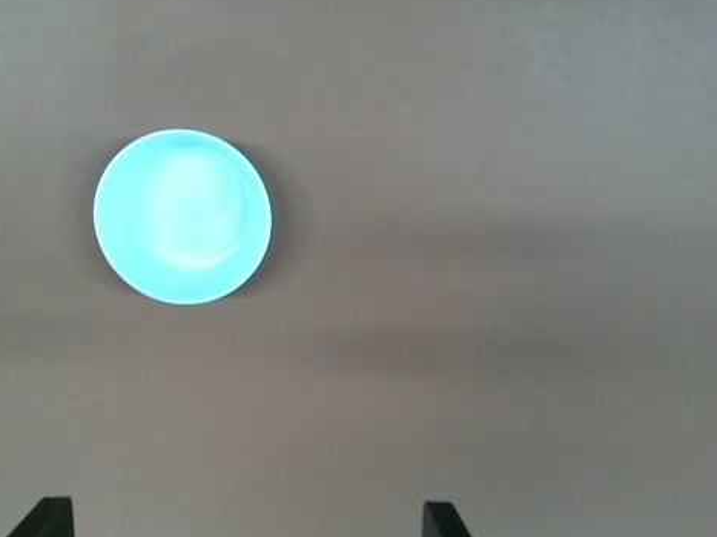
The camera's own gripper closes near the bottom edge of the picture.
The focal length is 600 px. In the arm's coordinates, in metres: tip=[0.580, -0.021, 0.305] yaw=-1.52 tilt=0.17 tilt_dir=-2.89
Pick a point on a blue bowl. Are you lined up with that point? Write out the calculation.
Blue bowl: pixel (183, 217)
Going straight down, the gripper lands at: (259, 263)
Gap right in the image ≈ -0.056 m
Gap up in the image ≈ 0.038 m
Image right, in the arm's axes = (cos(yaw), sin(yaw)) = (cos(-1.52), sin(-1.52)) = (0.051, -0.999)
Image up, in the arm's axes = (-sin(yaw), cos(yaw)) = (0.999, 0.051)
Move = gap right · image right + gap up · image up = -0.056 · (0.051, -0.999) + 0.038 · (0.999, 0.051) = (0.035, 0.058) m
New position = tip + move = (0.580, -0.021) + (0.035, 0.058) = (0.615, 0.037) m
Distance to move = √(0.035² + 0.058²) = 0.068 m
Lined up (within 0.02 m)? 0.068 ≥ 0.02, so no
